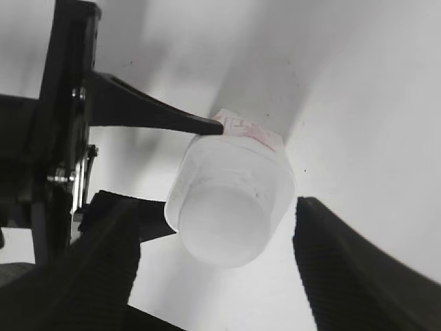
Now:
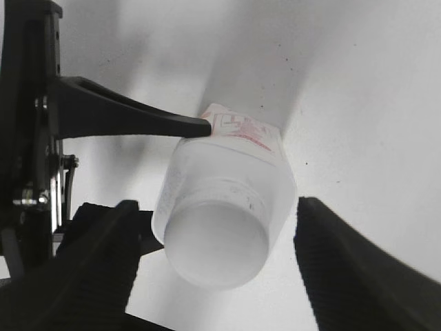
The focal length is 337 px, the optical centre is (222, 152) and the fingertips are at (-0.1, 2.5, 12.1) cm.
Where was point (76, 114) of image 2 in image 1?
[108, 104]
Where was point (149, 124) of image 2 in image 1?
[170, 120]
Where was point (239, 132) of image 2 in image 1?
[247, 134]
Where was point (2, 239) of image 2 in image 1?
[32, 212]
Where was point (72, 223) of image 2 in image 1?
[89, 206]
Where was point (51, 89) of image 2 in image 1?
[86, 82]
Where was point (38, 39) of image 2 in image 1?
[79, 37]
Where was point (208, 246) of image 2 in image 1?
[217, 227]
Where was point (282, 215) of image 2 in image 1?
[282, 207]
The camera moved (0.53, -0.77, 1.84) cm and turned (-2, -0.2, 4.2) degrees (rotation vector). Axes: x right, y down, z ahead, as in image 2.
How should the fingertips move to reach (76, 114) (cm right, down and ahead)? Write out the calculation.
In image 1: (108, 104)
Lens distortion: small
With the camera's turn undone = (108, 104) rotated by (2, 0.2, -4.2) degrees = (105, 101)
Shift in x = 105 - 76 = 29 px
Pixels from centre = 105 - 222 = -117 px
Depth = (focal length * move right - pixels from centre * move ahead) / shift = (337 * 0.53 - (-117) * 1.84) / 29 = (178.61 - (-215.28)) / 29 = 393.89 / 29 = 13.6 cm
Right of the camera = (x - centre x) * depth / focal length = (76 - 222) * 13.6 / 337 = -5.9 cm
Down from the camera = (y - centre y) * depth / focal length = (114 - 152) * 13.6 / 337 = -1.5 cm
Offset = (right, down, depth) - fingertips = (-5.9, -1.5, 13.6) - (-0.1, 2.5, 12.1) = (-5.8, -4.0, 1.5) cm
Between the fingers? no
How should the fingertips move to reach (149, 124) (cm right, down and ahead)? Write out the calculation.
In image 1: (170, 120)
Lens distortion: small
With the camera's turn undone = (170, 120) rotated by (2, 0.2, -4.2) degrees = (168, 112)
Shift in x = 168 - 149 = 19 px
Pixels from centre = 168 - 222 = -54 px
Depth = (focal length * move right - pixels from centre * move ahead) / shift = (337 * 0.53 - (-54) * 1.84) / 19 = (178.61 - (-99.36)) / 19 = 277.97 / 19 = 14.6 cm
Right of the camera = (x - centre x) * depth / focal length = (149 - 222) * 14.6 / 337 = -3.2 cm
Down from the camera = (y - centre y) * depth / focal length = (124 - 152) * 14.6 / 337 = -1.2 cm
Offset = (right, down, depth) - fingertips = (-3.2, -1.2, 14.6) - (-0.1, 2.5, 12.1) = (-3.1, -3.7, 2.5) cm
Between the fingers? no
